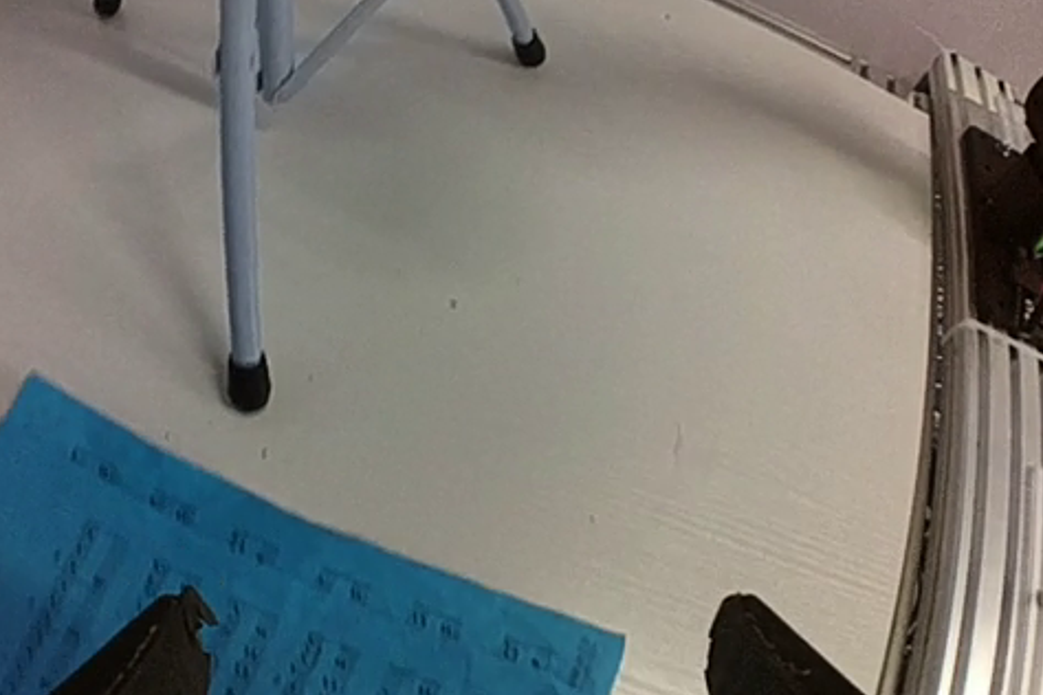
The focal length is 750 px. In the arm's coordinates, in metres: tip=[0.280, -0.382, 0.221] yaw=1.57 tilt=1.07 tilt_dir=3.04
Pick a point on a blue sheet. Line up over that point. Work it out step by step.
Blue sheet: pixel (375, 674)
Going straight down, the gripper lands at: (370, 690)
Offset right in the picture ≈ 0.002 m
Offset up in the picture ≈ 0.007 m
Picture right, in the arm's axes = (cos(yaw), sin(yaw)) = (cos(1.57), sin(1.57)) = (0.001, 1.000)
Picture up, in the arm's axes = (-sin(yaw), cos(yaw)) = (-1.000, 0.001)
Move = offset right × picture right + offset up × picture up = 0.002 × (0.001, 1.000) + 0.007 × (-1.000, 0.001) = (-0.007, 0.002) m
Target = tip + move = (0.280, -0.382) + (-0.007, 0.002) = (0.273, -0.380) m
Distance to move = √((-0.007)² + 0.002²) = 0.007 m
Lined up to begin with (within 0.02 m)? 0.007 < 0.02, so yes
